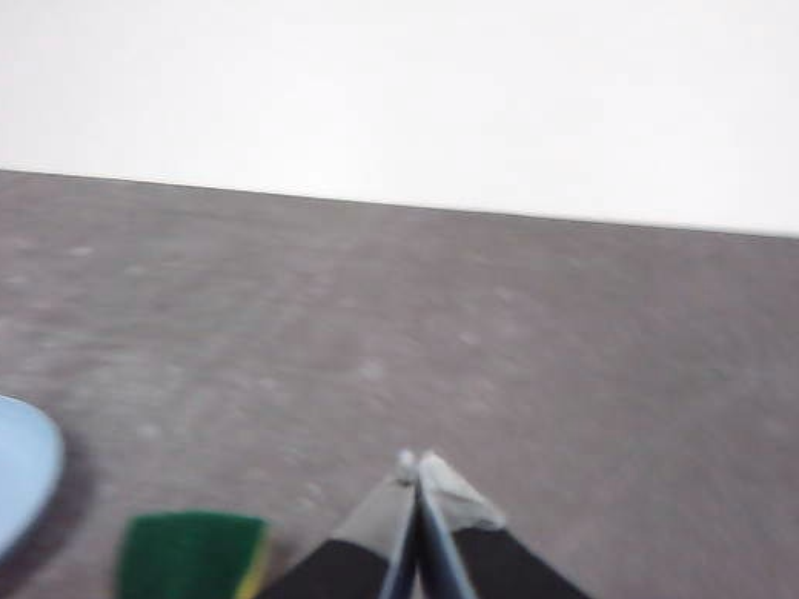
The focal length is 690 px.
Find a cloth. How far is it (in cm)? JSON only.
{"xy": [194, 556], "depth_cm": 32.2}
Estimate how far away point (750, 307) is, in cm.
58.8
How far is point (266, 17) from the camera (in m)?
0.73
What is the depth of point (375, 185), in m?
0.80
